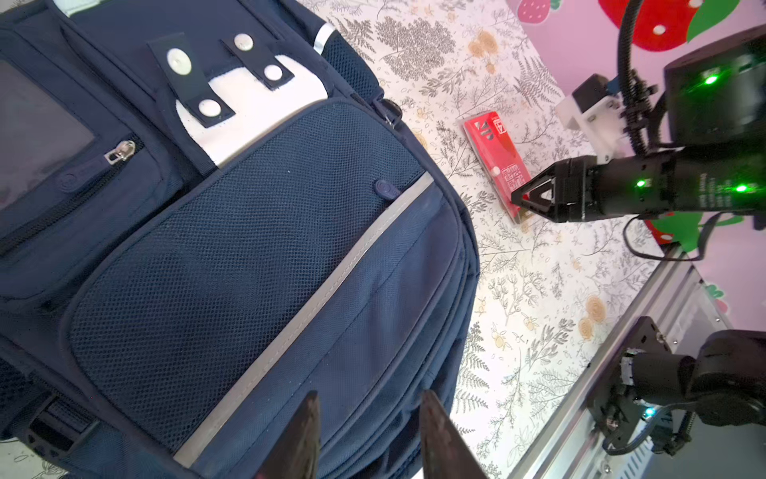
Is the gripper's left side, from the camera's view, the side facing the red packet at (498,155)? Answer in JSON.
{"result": "no"}
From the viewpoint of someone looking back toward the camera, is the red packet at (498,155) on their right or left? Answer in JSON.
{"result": "left"}
